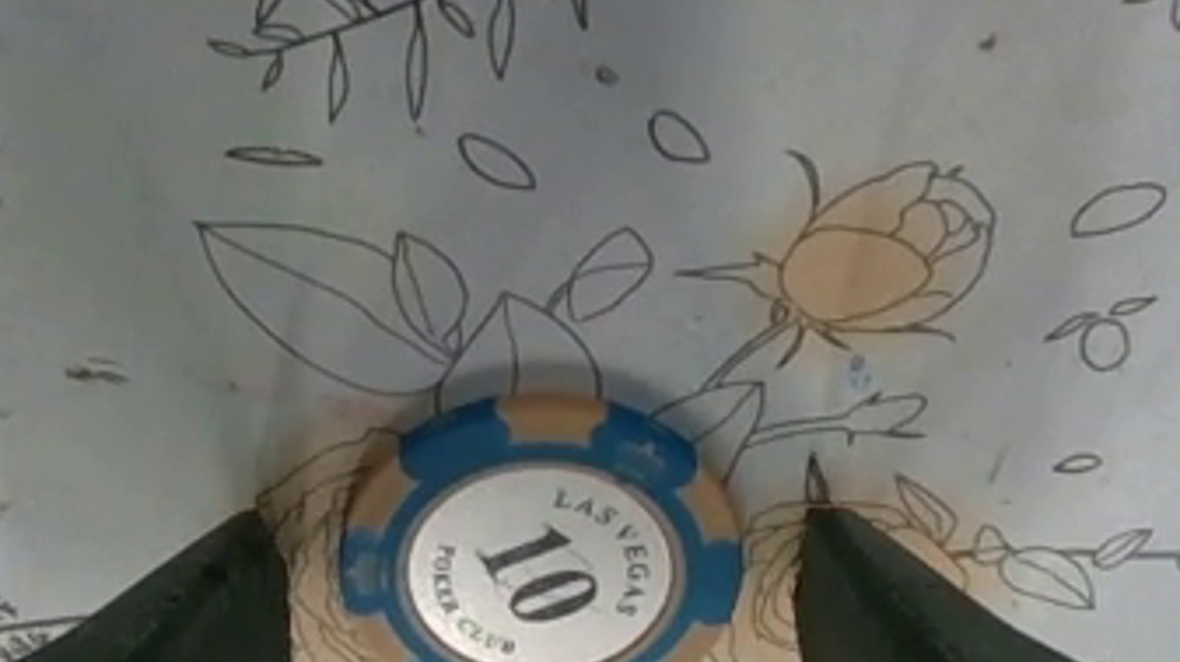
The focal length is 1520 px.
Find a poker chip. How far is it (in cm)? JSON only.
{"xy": [540, 534], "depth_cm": 14.7}
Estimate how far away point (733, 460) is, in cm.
14.7
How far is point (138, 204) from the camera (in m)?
0.131
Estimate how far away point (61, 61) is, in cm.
12.4
